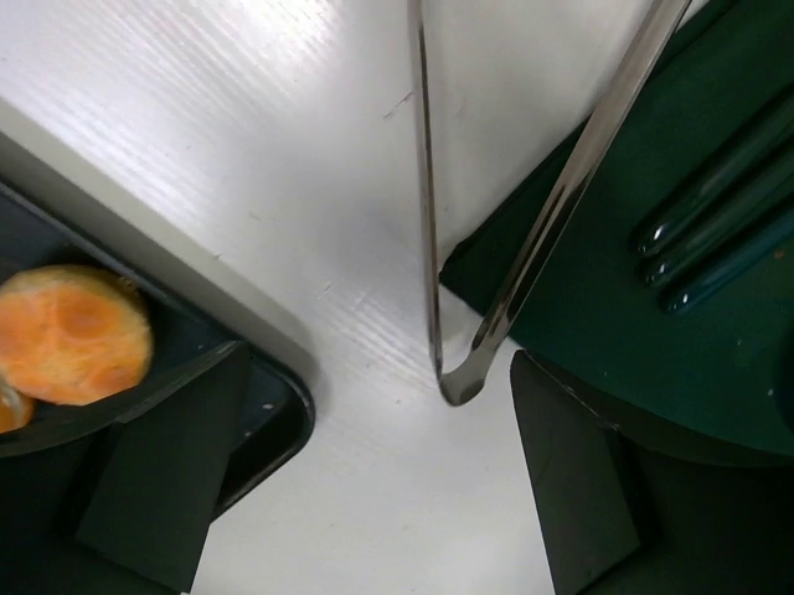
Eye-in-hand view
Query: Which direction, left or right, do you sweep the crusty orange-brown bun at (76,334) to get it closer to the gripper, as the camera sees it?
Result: Right
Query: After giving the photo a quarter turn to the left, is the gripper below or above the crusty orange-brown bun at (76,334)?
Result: Above
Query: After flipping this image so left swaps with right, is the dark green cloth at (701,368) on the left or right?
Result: Left
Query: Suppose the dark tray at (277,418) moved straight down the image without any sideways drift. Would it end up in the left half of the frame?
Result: Yes
